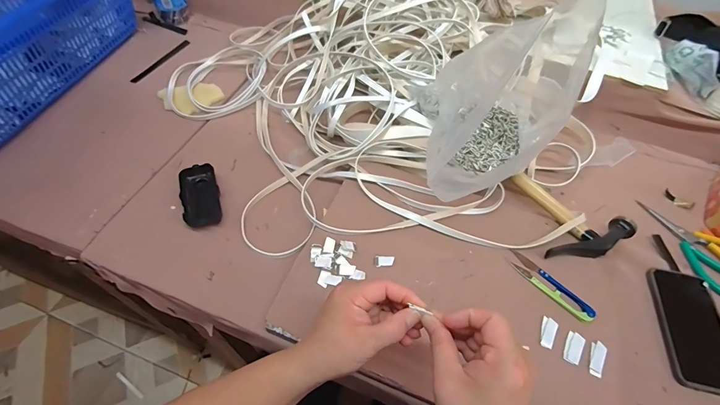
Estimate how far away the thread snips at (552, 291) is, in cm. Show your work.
Opposite edges: (513, 253), (595, 317)
Real size ≈ 13.7 cm
Size in the image = √((595 − 513)² + (317 − 253)²) = 104 px
Focal length ≈ 350 px
Depth = focal length × real size / size in the image = 350 × 13.7 / 104 = 46.1 cm
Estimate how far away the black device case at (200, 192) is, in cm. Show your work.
Opposite edges: (194, 165), (205, 227)
Real size ≈ 9.8 cm
Size in the image = √((205 − 194)² + (227 − 165)²) = 63 px
Depth = focal length × real size / size in the image = 350 × 9.8 / 63 = 54.4 cm
